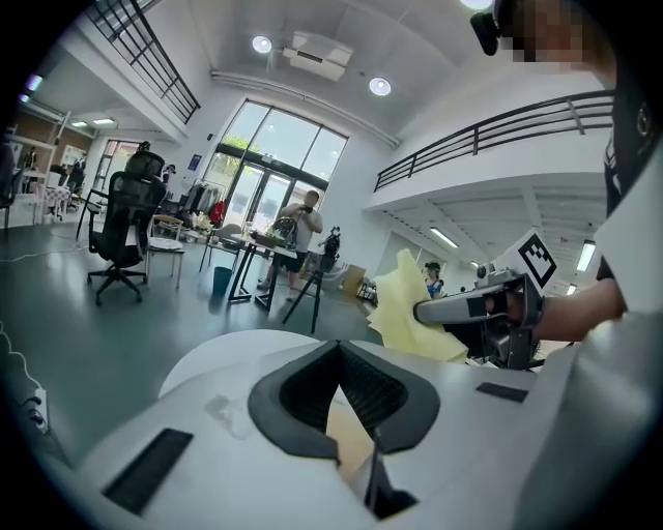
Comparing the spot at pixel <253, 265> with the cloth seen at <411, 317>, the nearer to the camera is the cloth seen at <411, 317>.
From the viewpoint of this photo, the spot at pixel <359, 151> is 4.2 m away.
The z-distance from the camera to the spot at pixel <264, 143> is 3.6 m.
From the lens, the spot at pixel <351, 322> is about 2.4 m away.
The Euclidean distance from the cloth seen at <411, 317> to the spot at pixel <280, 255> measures 1.8 m.
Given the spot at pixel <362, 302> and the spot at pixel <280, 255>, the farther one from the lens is the spot at pixel <362, 302>.
